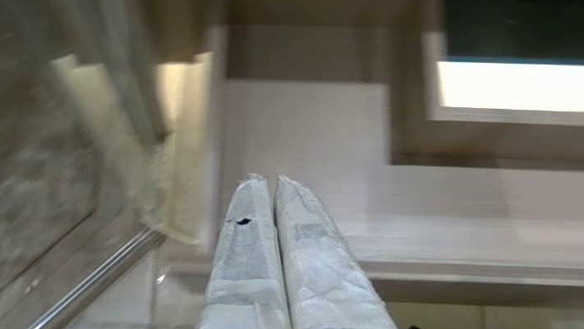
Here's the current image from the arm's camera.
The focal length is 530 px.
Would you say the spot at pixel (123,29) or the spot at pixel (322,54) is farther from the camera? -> spot at pixel (322,54)
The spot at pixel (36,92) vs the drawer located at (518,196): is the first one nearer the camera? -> Nope
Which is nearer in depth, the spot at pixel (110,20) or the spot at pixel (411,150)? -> spot at pixel (110,20)
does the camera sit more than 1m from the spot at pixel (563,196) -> Nope
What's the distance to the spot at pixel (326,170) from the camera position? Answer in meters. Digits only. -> 0.695
